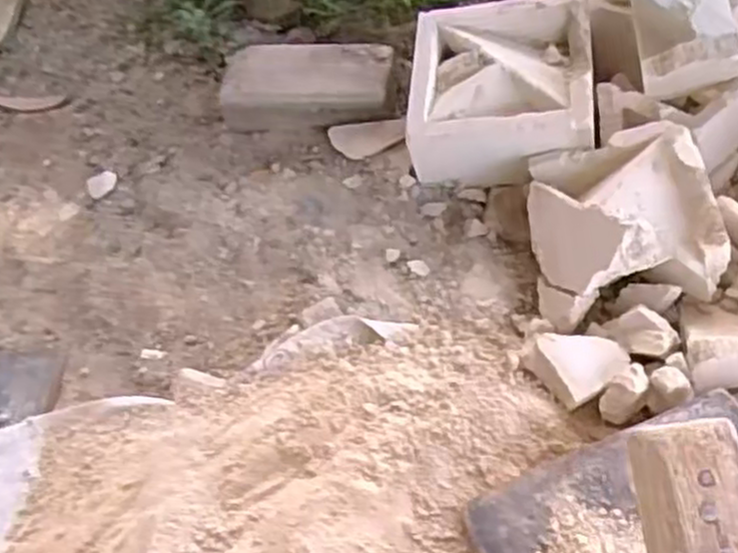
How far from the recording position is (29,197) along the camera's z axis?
3.233ft

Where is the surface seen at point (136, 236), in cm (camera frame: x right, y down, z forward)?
(-27.0, -4.7, 92.7)

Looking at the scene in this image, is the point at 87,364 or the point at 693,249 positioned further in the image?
the point at 87,364

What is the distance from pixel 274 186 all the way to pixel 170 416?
0.312 m

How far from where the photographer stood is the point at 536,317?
765 millimetres

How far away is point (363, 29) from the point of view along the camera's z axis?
105.9 centimetres

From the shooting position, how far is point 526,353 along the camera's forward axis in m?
0.714

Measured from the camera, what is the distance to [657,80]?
2.603ft

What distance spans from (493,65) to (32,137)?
0.617 meters

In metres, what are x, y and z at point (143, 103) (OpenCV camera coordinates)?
(-0.298, -0.229, 1.056)

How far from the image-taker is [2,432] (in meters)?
0.778

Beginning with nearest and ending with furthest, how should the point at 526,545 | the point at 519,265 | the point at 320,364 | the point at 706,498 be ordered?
the point at 706,498, the point at 526,545, the point at 320,364, the point at 519,265

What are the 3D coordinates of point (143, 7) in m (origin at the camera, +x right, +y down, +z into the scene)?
(-0.336, -0.402, 1.191)

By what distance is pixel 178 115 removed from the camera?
1.028 meters

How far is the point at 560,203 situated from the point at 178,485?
439 mm

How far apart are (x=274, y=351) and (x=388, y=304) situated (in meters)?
0.124

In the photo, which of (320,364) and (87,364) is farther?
(87,364)

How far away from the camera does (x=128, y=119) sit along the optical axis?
104.4 cm

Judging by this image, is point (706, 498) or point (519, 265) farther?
point (519, 265)

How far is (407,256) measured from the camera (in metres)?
0.838

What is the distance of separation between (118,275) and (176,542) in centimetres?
36.9

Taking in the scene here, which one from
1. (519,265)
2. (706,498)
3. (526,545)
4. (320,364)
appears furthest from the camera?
(519,265)

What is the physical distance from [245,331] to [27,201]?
0.361m
